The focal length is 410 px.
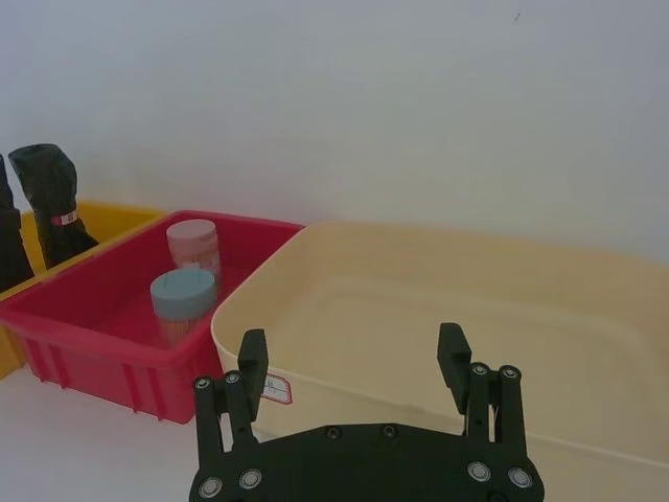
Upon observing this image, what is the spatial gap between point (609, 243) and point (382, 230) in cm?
22.1

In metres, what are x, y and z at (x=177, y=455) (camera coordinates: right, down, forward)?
(-0.112, 0.145, 0.287)

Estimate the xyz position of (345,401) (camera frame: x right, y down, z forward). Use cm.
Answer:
(0.5, 8.7, 23.7)

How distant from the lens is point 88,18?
0.454 m

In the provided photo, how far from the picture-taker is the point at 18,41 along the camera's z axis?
48.9 centimetres

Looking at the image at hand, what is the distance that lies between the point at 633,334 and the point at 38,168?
0.592 meters

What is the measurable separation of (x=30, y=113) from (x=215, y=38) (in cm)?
29.4

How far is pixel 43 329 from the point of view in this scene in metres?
0.294

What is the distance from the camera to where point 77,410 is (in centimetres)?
31.9

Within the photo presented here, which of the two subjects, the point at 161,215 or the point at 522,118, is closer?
the point at 522,118

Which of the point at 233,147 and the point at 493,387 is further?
the point at 233,147

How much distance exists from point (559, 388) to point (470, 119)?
0.244m

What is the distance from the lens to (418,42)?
1.175 ft

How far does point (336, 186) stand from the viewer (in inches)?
17.93

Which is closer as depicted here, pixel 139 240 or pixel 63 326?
pixel 63 326

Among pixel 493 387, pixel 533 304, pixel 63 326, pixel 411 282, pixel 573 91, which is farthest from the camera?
pixel 411 282

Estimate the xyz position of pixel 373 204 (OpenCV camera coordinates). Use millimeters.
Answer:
(41, -50, 450)

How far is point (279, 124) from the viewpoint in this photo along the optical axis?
17.46 inches

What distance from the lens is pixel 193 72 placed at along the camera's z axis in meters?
0.448

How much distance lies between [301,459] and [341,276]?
0.373 metres

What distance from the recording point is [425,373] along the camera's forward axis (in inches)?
13.99

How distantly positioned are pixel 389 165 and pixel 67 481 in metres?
0.369

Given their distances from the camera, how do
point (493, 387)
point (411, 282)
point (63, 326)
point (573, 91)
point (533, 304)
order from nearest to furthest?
1. point (493, 387)
2. point (63, 326)
3. point (573, 91)
4. point (533, 304)
5. point (411, 282)
